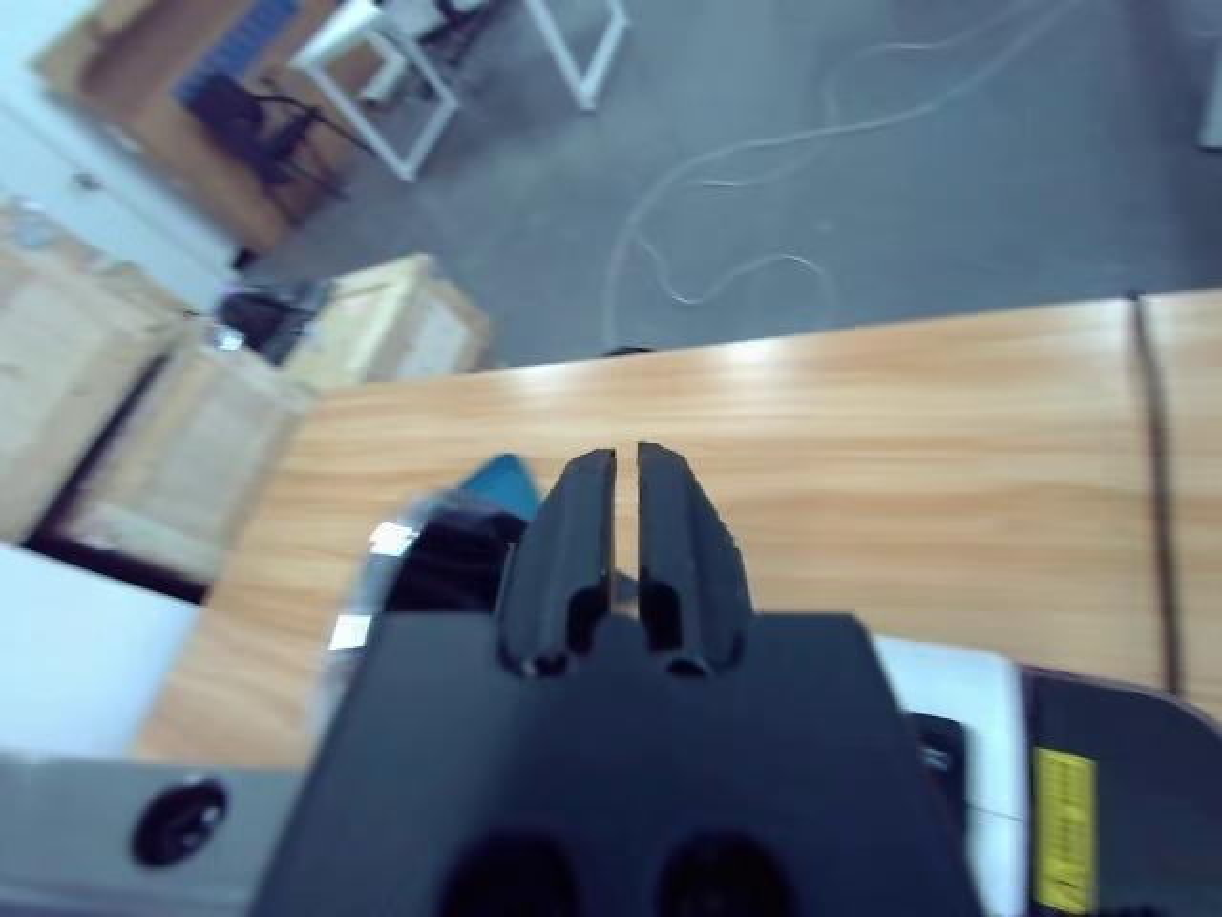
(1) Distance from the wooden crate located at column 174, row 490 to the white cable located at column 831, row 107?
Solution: roughly 2136 mm
